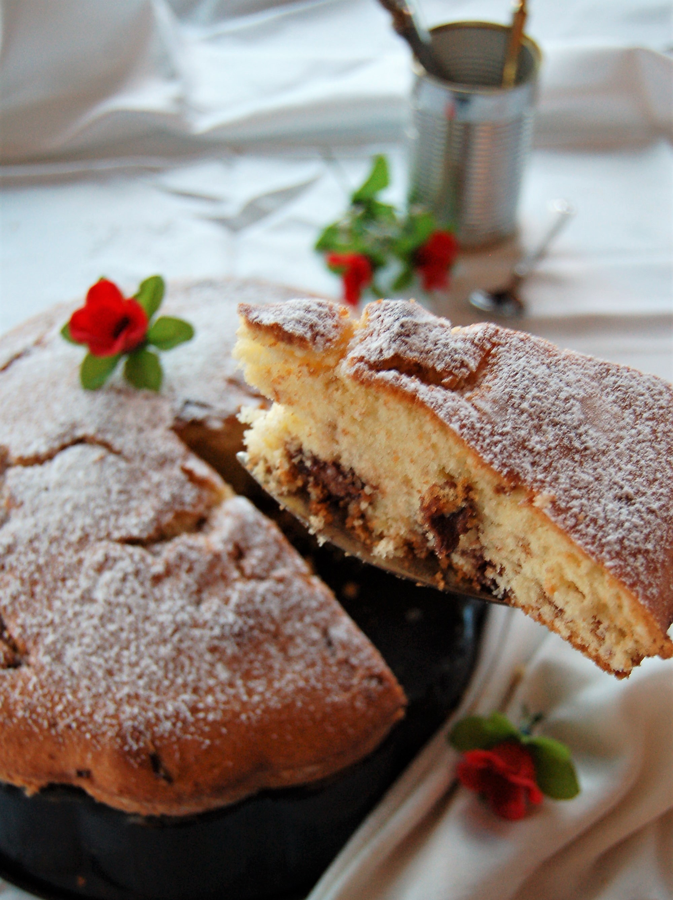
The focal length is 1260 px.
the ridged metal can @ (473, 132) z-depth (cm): 62.4
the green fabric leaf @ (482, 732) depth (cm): 47.0
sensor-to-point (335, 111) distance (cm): 75.0
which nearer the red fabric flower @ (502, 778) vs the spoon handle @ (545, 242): red fabric flower
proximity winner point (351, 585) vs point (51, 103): point (351, 585)
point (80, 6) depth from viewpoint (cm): 72.4
